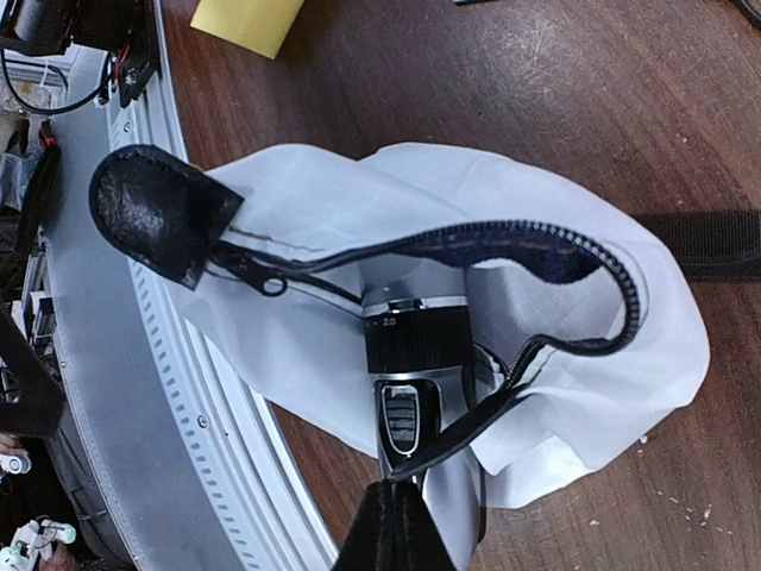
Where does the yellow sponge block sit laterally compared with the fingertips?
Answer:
74 mm left
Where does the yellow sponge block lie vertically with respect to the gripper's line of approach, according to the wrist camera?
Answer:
144 mm up
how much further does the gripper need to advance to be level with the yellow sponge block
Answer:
164 mm
